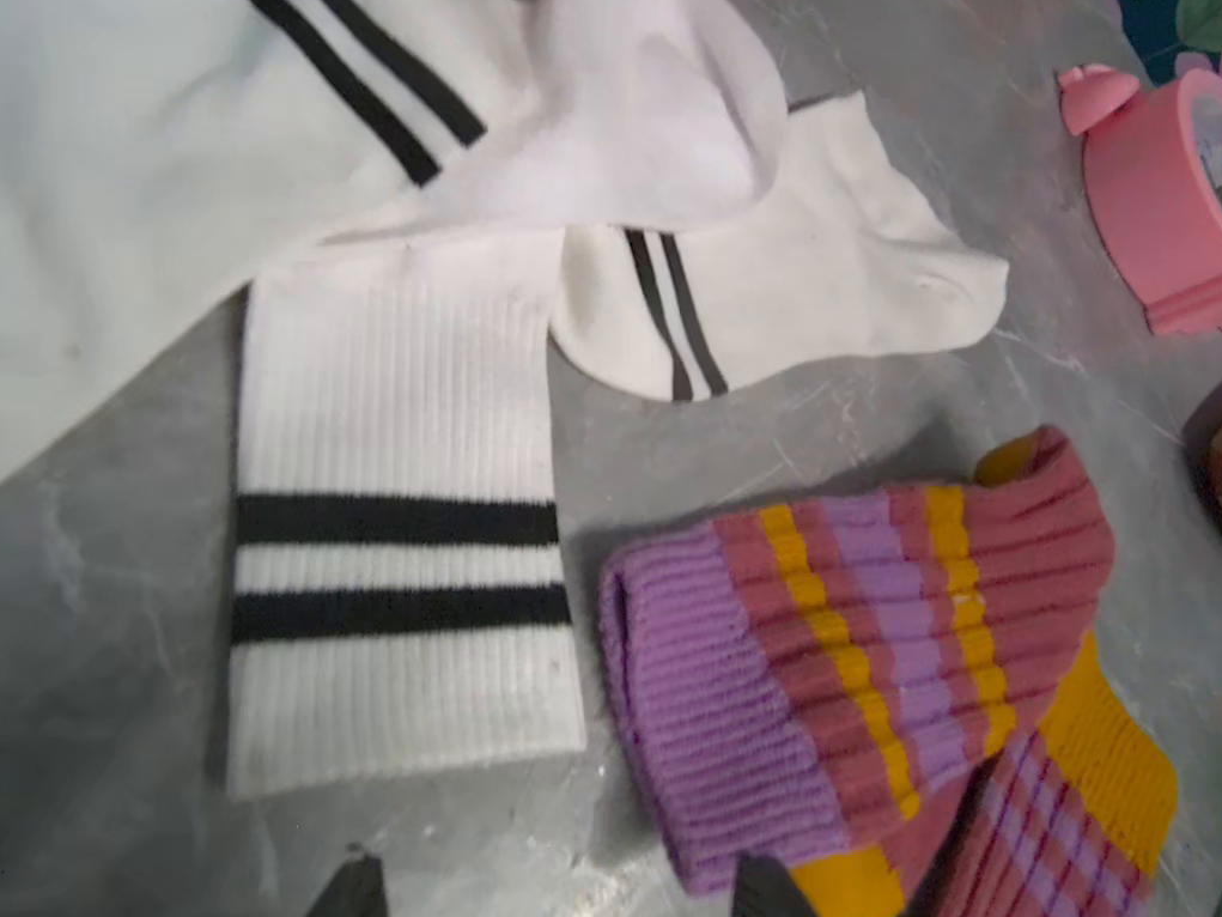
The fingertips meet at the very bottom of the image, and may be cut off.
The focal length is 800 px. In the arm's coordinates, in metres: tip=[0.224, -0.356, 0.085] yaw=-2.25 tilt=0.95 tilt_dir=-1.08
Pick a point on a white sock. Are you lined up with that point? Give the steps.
White sock: at (840, 271)
Spot straight below the gripper: (394, 852)
Error right in the picture: about 0.133 m
Error up in the picture: about 0.157 m
Picture right, in the arm's axes = (cos(yaw), sin(yaw)) = (cos(-2.25), sin(-2.25)) = (-0.628, -0.778)
Picture up, in the arm's axes = (-sin(yaw), cos(yaw)) = (0.778, -0.628)
Move = error right * picture right + error up * picture up = 0.133 * (-0.628, -0.778) + 0.157 * (0.778, -0.628) = (0.039, -0.202) m
Goal = tip + move = (0.224, -0.356) + (0.039, -0.202) = (0.263, -0.558) m
Length of the move = sqrt(0.039^2 + (-0.202)^2) = 0.206 m
Lined up (within 0.02 m)? 0.206 >= 0.02, so no
